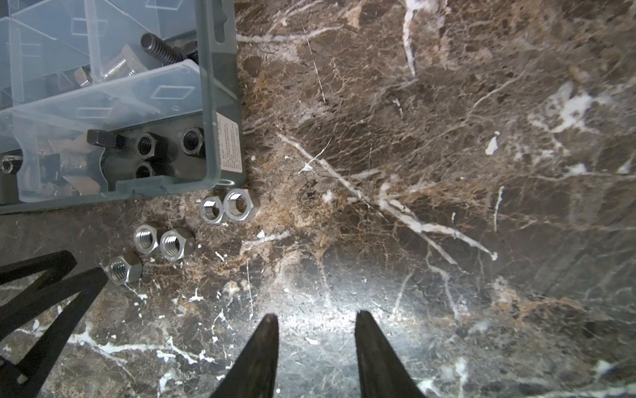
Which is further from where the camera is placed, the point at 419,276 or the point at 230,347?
the point at 230,347

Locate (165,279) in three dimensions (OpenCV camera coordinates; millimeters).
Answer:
(-137, 69, 201)

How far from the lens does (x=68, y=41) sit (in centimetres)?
18.4

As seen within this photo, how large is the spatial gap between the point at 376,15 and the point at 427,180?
117 mm

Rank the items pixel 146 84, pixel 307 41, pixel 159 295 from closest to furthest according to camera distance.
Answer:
1. pixel 146 84
2. pixel 307 41
3. pixel 159 295

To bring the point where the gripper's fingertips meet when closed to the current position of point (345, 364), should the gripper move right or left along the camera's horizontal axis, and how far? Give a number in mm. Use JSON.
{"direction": "right", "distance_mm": 22}

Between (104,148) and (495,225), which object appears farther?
(104,148)

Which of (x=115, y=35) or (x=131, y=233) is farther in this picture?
(x=131, y=233)

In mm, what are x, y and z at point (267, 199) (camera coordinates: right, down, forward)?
(-41, 2, 180)

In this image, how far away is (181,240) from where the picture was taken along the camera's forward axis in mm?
183

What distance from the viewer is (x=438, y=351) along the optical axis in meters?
0.15

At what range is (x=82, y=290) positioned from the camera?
0.546 feet

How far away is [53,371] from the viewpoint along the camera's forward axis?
230 mm

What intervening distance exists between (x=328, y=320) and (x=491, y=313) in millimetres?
109

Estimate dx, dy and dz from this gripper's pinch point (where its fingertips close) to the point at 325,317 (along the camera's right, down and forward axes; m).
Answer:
(0.007, 0.035, 0.076)

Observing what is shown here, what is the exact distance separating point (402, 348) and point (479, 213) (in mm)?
102

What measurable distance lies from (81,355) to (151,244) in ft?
0.46

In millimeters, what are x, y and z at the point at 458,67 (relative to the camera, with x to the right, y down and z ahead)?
(94, -81, 150)

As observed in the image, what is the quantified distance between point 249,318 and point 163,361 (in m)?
0.10

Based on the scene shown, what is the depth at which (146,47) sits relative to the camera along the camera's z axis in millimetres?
159

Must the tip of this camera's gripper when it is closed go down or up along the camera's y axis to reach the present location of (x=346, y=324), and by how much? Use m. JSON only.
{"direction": "down", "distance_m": 0.038}

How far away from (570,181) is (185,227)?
11.05 inches

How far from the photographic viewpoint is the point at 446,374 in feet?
0.50

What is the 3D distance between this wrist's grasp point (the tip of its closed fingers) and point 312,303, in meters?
0.08

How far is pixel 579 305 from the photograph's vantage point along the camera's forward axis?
137 millimetres

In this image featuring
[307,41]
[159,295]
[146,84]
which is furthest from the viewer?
[159,295]

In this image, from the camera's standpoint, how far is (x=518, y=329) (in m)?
0.14
